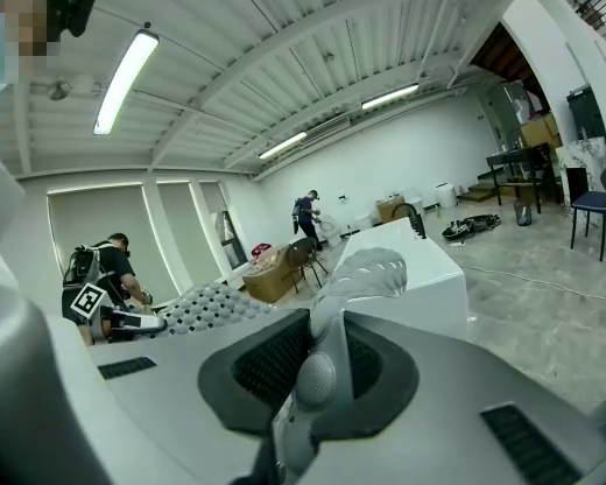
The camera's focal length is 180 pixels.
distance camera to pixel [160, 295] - 2.4 meters
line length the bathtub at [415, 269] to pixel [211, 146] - 3.7 meters
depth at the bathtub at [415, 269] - 0.8 meters
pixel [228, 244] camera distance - 4.1 meters
